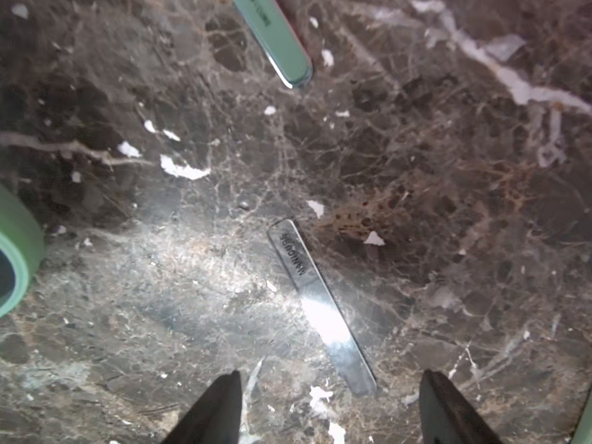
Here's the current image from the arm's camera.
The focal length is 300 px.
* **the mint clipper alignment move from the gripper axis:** 0.8 inches to the left, then 3.9 inches up
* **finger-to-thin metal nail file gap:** 1.8 inches
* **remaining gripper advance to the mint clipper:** 2.4 inches
